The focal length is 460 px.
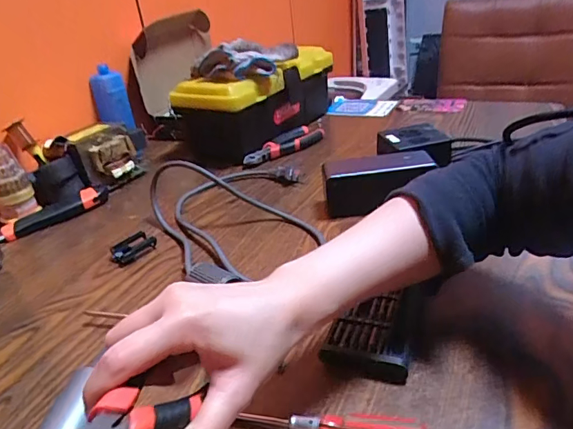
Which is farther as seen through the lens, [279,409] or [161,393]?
[279,409]

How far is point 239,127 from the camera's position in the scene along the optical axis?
0.69 m

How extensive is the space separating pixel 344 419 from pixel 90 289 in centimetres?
30.0

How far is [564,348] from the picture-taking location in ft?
1.12

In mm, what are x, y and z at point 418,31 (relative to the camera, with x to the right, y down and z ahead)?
(352, -488, 1223)

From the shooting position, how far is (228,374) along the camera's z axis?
24.7cm

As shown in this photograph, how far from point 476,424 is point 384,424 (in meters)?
0.07

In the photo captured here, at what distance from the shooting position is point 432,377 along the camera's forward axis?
1.089 feet

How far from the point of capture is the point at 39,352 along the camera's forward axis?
396 mm

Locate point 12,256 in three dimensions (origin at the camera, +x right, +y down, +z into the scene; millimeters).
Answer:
(-322, 50, 541)

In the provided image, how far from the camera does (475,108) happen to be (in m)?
0.76

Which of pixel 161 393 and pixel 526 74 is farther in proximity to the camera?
pixel 526 74

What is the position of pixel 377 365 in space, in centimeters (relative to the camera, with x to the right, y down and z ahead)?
(6.6, 10.9, 33.2)

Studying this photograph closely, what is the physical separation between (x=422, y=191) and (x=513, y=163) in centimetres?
6.3

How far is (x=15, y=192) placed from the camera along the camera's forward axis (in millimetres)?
588

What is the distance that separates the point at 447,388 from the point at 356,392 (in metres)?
0.06

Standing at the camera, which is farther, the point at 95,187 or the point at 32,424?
the point at 95,187

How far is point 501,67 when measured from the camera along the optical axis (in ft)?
3.67

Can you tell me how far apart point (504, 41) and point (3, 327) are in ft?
3.60

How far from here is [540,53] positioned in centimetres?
109.7

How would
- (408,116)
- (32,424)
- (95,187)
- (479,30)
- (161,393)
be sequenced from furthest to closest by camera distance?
(479,30), (408,116), (95,187), (32,424), (161,393)

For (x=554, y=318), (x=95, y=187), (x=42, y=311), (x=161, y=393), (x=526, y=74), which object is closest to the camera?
(x=161, y=393)

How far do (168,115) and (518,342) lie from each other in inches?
26.08
